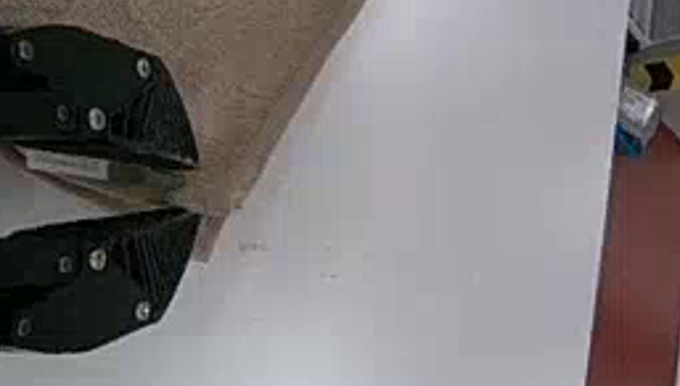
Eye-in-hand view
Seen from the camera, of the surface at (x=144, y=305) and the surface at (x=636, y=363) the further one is the surface at (x=636, y=363).
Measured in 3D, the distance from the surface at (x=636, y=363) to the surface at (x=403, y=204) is 91.8 in.
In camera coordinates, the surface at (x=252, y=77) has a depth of 10.0 in.
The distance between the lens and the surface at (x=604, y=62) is 18.7 in.
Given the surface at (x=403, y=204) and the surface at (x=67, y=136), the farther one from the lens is the surface at (x=403, y=204).
